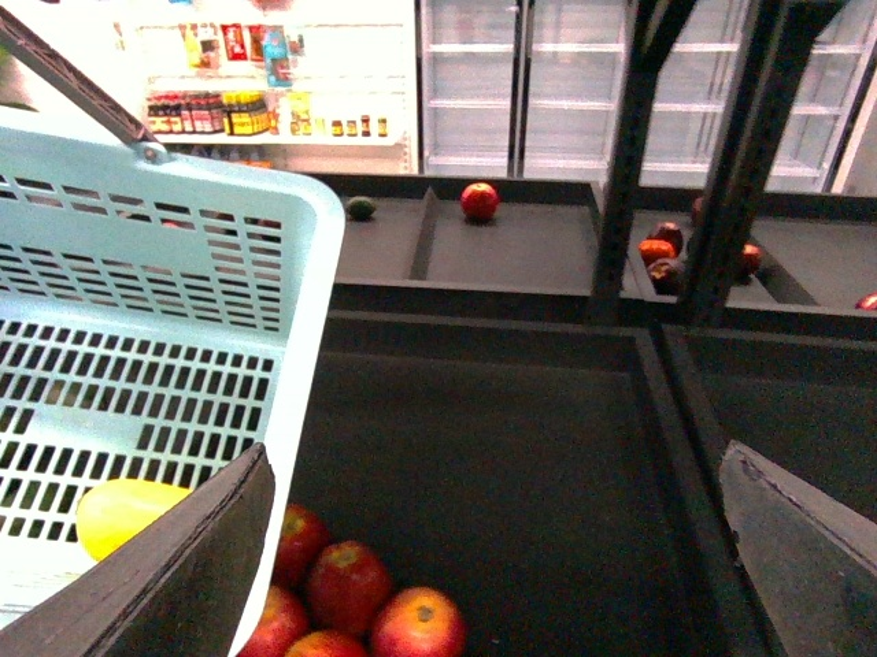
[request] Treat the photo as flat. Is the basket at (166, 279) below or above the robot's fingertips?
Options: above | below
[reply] above
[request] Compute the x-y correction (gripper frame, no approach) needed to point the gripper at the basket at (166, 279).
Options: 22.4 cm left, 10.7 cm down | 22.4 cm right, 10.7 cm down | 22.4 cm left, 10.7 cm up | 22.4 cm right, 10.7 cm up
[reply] 22.4 cm left, 10.7 cm down
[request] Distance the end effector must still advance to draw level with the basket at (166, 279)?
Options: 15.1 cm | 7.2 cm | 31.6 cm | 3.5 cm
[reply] 31.6 cm
